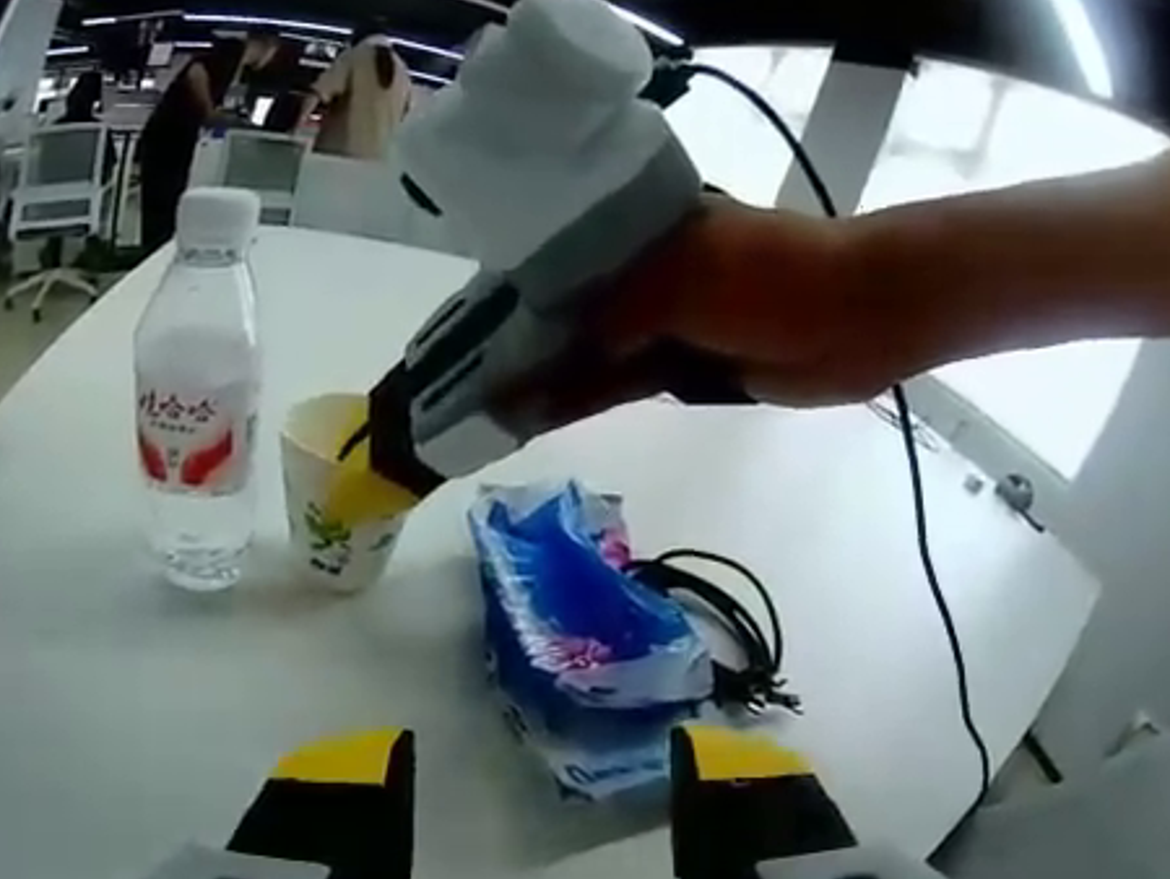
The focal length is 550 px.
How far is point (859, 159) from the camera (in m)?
2.329
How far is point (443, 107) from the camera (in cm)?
11.5
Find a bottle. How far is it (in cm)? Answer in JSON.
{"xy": [196, 339], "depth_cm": 16.2}
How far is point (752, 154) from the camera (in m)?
3.137
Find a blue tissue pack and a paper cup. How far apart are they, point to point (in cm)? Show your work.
Blue tissue pack: pixel (599, 664), depth ≈ 22.4 cm
Paper cup: pixel (339, 555), depth ≈ 24.1 cm
Offset in the image plane ≈ 12.6 cm
Depth offset = 24.1 - 22.4 = 1.7 cm
Distance = √(offset in the image plane² + depth offset²) = √(12.6² + 1.7²) = 12.7 cm
